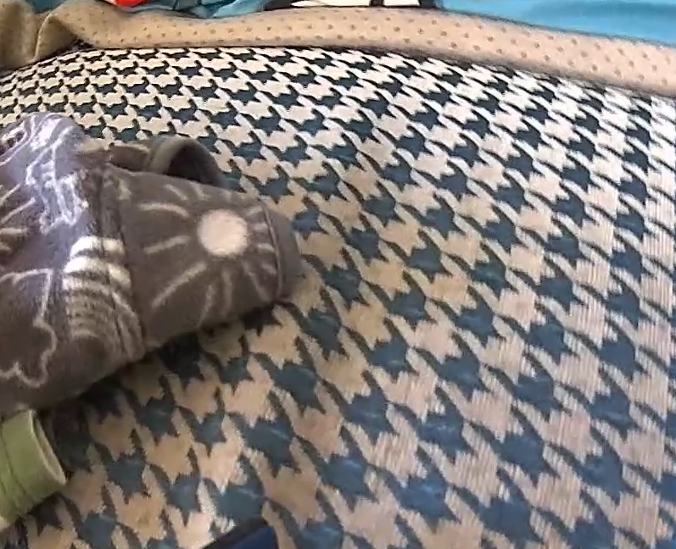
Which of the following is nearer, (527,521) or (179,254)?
(527,521)

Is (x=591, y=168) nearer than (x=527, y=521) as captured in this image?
No

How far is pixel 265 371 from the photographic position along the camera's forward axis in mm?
194

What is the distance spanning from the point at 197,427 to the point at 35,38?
38.7 cm

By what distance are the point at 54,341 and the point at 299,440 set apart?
0.08 m

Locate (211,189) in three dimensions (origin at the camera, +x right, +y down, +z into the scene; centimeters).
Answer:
(-4.3, -2.9, 20.9)

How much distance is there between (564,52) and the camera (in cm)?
31.7

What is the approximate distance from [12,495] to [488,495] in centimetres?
14.0

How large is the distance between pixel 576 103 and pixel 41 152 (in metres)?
0.24

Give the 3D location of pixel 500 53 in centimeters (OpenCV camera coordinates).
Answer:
(8.3, -12.4, 32.7)

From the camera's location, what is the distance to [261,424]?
0.592 feet

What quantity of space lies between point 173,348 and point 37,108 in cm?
23.2

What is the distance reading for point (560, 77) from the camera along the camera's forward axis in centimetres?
32.2

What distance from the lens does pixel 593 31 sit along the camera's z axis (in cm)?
31.3

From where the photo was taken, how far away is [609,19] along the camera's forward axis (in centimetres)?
31.0

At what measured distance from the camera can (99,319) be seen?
183 millimetres

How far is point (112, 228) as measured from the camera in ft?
0.62

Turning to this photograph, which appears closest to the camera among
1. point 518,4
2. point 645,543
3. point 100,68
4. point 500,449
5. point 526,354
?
point 645,543

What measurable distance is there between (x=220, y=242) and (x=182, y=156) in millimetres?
61

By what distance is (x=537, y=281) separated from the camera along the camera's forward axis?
218mm

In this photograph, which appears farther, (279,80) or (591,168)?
(279,80)

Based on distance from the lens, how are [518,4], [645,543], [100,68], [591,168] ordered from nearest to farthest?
[645,543], [591,168], [518,4], [100,68]

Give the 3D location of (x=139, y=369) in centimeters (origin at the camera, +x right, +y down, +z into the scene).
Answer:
(-7.1, 3.1, 21.4)
